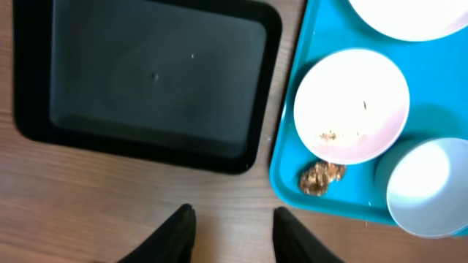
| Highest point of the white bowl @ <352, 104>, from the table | 1.9 in. |
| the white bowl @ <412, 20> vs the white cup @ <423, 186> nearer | The white bowl. |
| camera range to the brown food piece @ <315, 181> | 11.4 in. |
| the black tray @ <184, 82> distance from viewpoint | 11.3 in. |
